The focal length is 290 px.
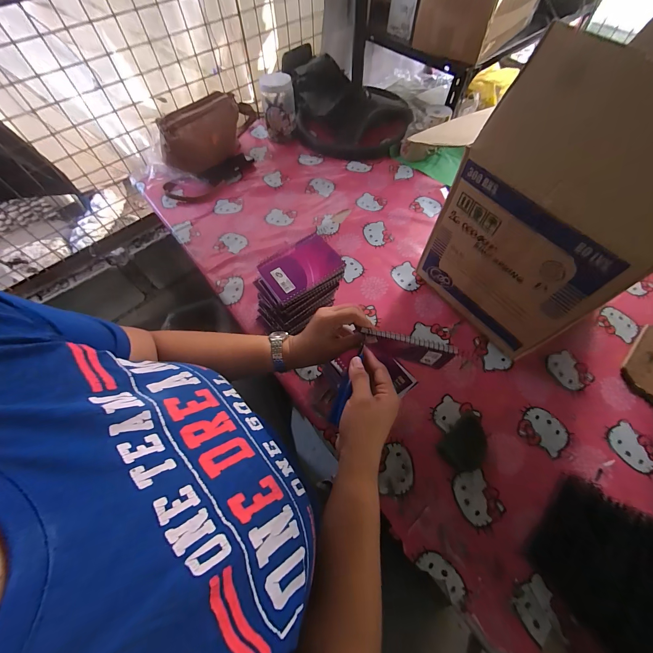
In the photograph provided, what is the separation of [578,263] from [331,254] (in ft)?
1.155

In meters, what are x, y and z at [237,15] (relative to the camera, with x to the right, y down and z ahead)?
(-0.254, -0.894, 0.821)

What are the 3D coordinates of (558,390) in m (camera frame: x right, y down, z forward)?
(0.447, 0.123, 0.550)

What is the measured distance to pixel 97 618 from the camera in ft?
0.439

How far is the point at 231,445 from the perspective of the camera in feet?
0.856

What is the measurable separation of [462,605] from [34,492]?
1.746ft

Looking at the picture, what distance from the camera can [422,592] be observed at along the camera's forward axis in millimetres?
1097

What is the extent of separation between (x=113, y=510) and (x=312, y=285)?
37.4cm

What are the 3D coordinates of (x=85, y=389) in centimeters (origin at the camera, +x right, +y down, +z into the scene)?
(-18.0, 4.7, 21.4)

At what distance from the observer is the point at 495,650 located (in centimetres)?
38.3

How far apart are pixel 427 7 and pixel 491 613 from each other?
135.5 cm

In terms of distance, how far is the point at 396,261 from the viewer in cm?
71.0

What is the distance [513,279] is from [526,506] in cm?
37.3

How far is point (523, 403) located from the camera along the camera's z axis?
0.540m

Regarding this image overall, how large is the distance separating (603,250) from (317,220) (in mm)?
595

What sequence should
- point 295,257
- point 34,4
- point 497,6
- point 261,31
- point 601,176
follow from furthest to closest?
point 261,31 → point 497,6 → point 34,4 → point 295,257 → point 601,176

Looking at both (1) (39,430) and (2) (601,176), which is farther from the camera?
(2) (601,176)

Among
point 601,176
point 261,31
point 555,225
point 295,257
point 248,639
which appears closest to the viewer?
point 248,639

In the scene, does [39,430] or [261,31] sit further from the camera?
[261,31]

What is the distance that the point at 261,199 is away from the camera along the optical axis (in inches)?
31.57

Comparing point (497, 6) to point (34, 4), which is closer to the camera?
point (34, 4)

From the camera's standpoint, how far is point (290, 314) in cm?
51.2

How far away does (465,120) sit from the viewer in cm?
56.4
